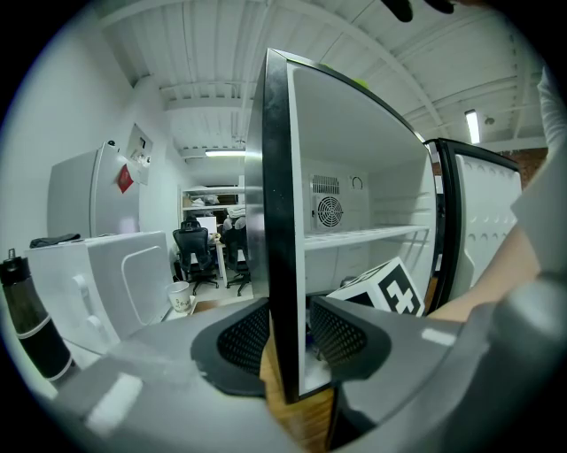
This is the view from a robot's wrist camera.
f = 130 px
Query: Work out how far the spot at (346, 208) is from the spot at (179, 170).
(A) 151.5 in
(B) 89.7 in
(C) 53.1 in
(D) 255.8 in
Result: A
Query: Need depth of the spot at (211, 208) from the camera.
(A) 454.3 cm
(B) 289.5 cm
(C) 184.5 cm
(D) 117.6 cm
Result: B
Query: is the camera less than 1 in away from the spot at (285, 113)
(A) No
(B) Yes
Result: A
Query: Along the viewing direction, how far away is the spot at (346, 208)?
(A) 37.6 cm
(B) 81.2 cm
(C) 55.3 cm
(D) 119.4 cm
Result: A
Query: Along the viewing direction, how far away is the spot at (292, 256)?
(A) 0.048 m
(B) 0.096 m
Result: B
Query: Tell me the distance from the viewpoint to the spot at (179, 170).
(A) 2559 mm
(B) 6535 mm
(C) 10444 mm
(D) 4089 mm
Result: A
